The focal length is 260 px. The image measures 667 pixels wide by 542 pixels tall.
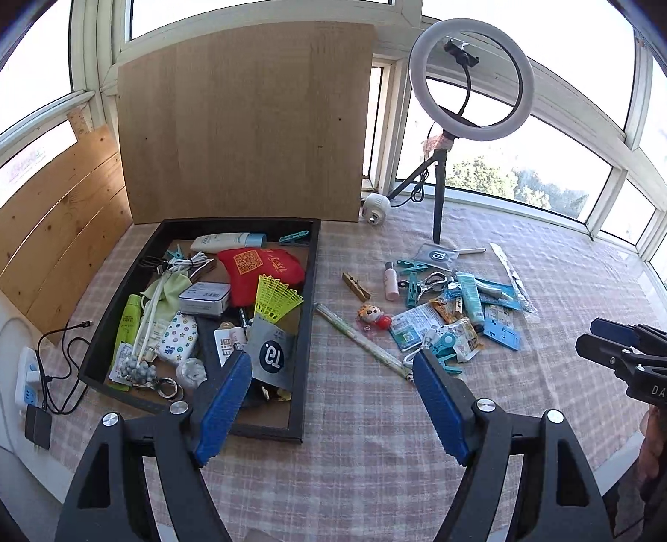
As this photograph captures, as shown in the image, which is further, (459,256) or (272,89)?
(459,256)

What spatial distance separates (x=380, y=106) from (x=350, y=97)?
128 millimetres

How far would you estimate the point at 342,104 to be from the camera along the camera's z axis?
40.1 cm

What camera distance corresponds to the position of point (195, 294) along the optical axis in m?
0.318

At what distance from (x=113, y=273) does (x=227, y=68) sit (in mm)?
459

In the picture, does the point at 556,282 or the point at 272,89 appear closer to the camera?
the point at 272,89

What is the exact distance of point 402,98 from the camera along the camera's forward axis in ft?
1.435

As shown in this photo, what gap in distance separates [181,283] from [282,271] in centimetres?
15.9

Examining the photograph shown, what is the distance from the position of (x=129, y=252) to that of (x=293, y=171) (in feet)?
1.301

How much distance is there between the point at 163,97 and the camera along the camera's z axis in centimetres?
36.0

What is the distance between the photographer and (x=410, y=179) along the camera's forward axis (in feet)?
1.762

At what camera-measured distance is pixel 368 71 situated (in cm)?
36.5

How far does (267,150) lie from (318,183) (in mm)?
120

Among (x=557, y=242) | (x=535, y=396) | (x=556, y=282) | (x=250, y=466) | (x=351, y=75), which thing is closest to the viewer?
(x=250, y=466)

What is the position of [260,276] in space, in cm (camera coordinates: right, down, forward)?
(-9.0, 0.7, 31.8)

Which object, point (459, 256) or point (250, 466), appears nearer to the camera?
point (250, 466)

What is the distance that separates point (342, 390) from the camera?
29.4 centimetres

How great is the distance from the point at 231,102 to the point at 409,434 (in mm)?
591

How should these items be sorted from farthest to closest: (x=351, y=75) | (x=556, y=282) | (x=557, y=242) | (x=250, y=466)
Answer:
(x=557, y=242) → (x=556, y=282) → (x=351, y=75) → (x=250, y=466)

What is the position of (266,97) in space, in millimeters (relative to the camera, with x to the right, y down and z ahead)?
(-120, -316, 389)

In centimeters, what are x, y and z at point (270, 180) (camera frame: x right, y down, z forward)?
(-12.2, -17.7, 48.0)

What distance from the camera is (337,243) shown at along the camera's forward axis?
483 millimetres

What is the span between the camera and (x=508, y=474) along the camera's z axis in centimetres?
19.9
